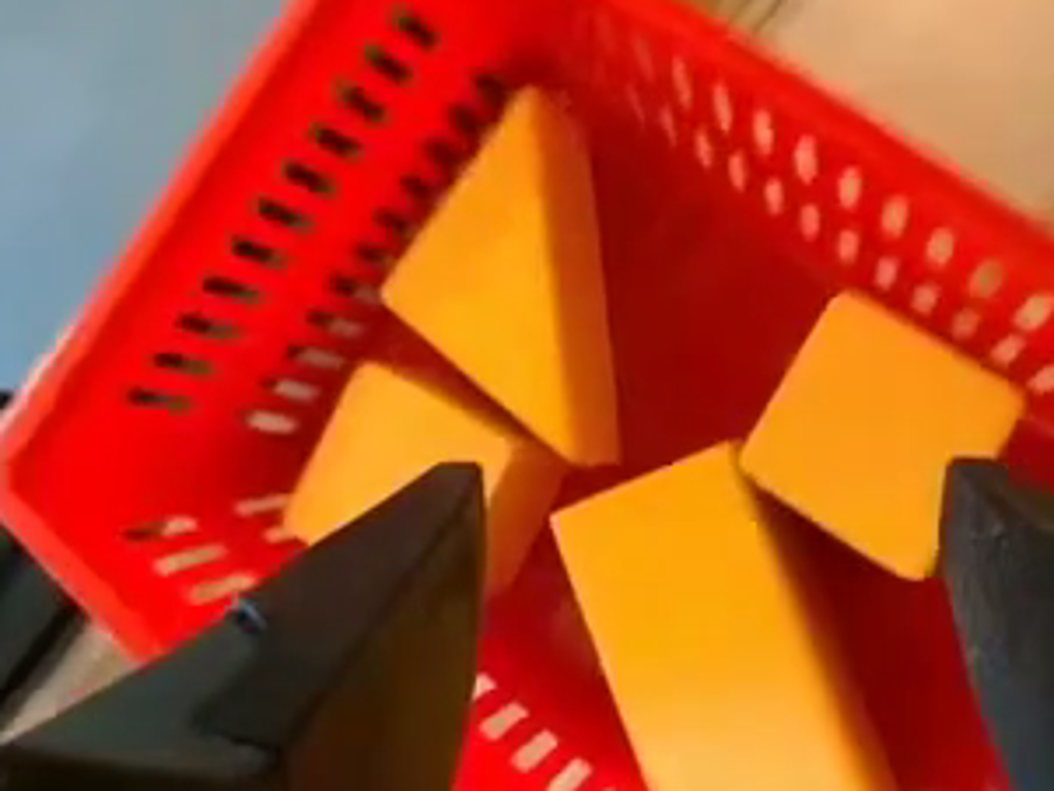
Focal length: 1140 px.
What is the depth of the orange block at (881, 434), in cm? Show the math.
Real size ≈ 2.9 cm
Edge pixels: (825, 528), (937, 342)
Size in the image = √((937 - 825)² + (528 - 342)²) = 217 px
Distance = focal length · real size / size in the image = 1140 · 2.9 / 217 = 15.2 cm
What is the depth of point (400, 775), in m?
0.08
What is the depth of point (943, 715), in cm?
17.4
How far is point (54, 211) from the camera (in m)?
1.29
